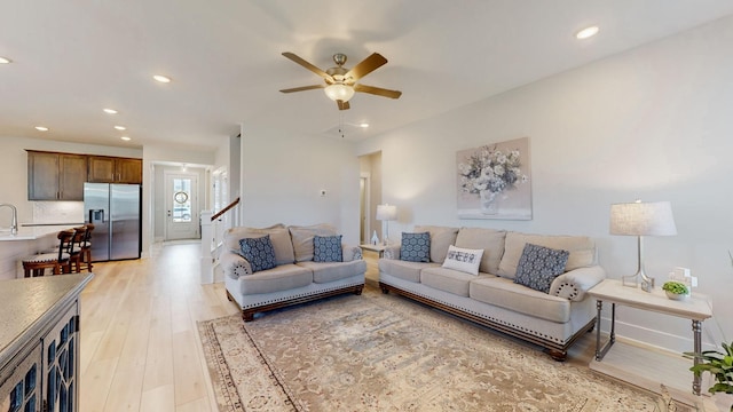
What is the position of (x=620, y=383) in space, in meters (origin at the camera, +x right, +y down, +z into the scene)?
(1.79, 1.26, 1.96)

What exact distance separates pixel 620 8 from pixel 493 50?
0.86 metres

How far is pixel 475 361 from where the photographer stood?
2232mm

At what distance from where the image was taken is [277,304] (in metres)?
3.15

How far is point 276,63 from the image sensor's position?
8.85 ft

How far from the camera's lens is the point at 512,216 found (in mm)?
3389

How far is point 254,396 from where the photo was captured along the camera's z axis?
1.82 meters

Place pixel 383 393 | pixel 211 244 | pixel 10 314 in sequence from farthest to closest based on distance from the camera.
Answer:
pixel 211 244, pixel 383 393, pixel 10 314

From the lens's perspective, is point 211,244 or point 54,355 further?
point 211,244

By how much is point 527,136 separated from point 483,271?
5.49 ft

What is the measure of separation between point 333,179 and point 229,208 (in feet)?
6.58

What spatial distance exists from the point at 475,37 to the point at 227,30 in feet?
6.63

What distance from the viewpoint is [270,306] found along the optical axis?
3.10 meters

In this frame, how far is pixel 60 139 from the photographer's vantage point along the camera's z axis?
5.61m

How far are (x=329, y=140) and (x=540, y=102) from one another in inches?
143

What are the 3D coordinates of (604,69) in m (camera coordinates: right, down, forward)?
(2.31, -1.33, 2.69)

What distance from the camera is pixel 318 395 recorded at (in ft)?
6.02

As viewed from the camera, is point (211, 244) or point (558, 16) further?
point (211, 244)

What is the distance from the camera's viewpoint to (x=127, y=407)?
170cm

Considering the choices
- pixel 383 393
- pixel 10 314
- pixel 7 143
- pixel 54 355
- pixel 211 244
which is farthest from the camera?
pixel 7 143

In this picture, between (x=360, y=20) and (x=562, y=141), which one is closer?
(x=360, y=20)

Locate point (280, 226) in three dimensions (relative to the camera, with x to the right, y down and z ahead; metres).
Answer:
(-1.31, 0.30, 4.19)

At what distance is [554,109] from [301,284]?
347 centimetres
